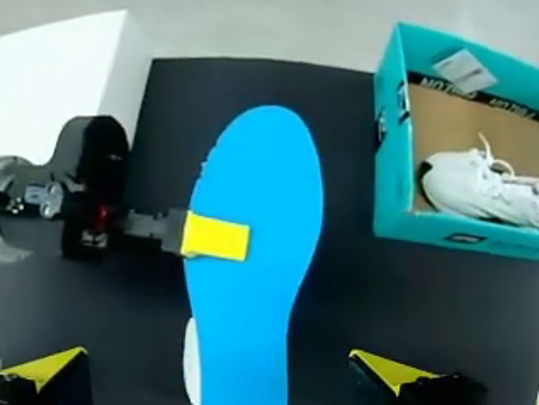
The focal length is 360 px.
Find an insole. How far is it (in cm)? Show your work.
Pixel: (260, 181)
Edge pixels: (186, 278), (294, 295)
Apparent size = √((294 - 186)² + (295 - 278)²) = 109 px
True size ≈ 7.0 cm
Depth = focal length · true size / apparent size = 360 · 7.0 / 109 = 23.1 cm
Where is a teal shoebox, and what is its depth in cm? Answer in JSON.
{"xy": [468, 87], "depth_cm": 48.4}
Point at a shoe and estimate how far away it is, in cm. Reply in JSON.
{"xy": [468, 184], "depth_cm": 42.9}
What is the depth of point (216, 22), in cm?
152.1
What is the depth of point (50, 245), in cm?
22.5
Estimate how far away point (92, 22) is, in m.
0.491
